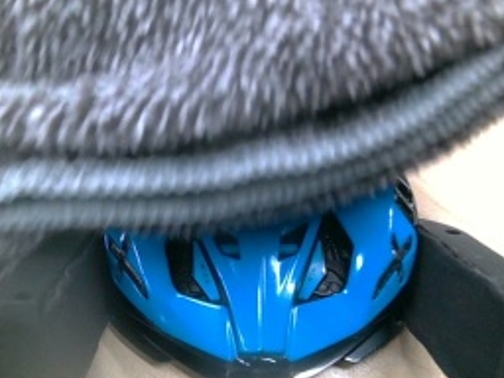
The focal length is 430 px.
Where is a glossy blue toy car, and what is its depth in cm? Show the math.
Location: (258, 304)
Endpoints: (114, 323), (409, 272)
Apparent span = √((409 - 114)² + (323 - 272)²) = 299 px
Actual span ≈ 6.5 cm
Distance = focal length × actual span / apparent span = 430 × 6.5 / 299 = 9.3 cm
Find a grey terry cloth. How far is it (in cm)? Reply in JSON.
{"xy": [162, 107], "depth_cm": 5.5}
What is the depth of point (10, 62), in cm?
6.6
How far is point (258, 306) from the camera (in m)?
0.09
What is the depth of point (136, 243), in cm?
8.8
